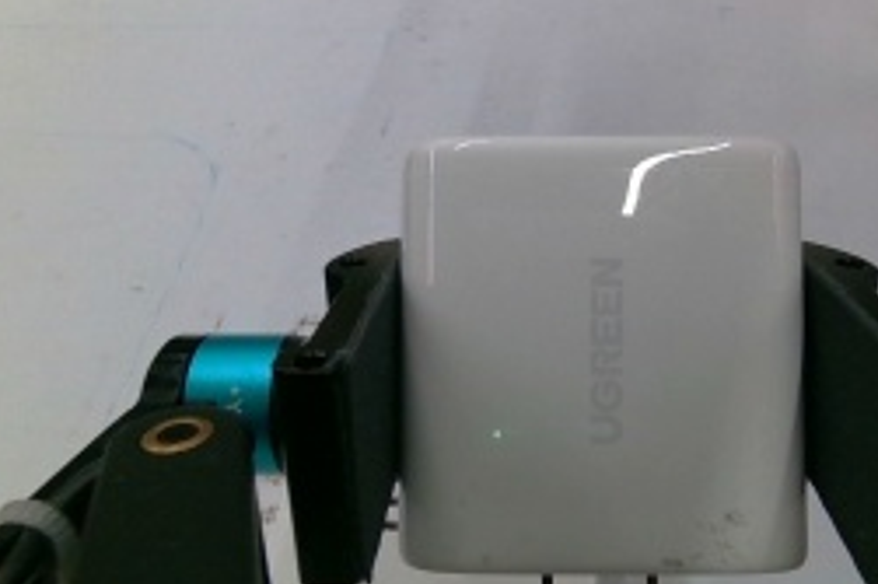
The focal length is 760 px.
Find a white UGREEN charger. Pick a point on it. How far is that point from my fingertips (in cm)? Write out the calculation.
Where the fingertips would meet: at (589, 340), depth ≈ 11.4 cm
White UGREEN charger: at (603, 250), depth ≈ 7.7 cm
Forward = object depth − fingertip depth = 7.7 − 11.4 = -3.7 cm
Right of the fingertips ≈ -0.2 cm
Down from the fingertips ≈ -1.2 cm
Straight-line distance = √(forward² + right² + down²) = √((-3.7)² + (-0.2)² + (-1.2)²) = 3.9 cm
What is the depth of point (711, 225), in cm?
7.8
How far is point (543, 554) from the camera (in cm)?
7.7
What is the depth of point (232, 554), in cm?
5.2
